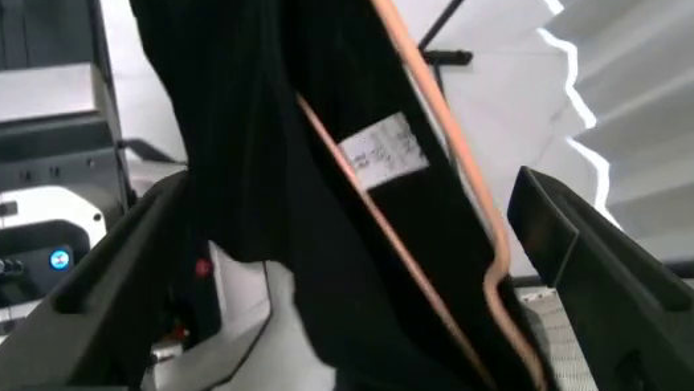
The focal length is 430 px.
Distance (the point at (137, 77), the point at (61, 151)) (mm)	841
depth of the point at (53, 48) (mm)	410
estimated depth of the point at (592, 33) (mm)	1514
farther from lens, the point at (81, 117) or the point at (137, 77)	point at (137, 77)
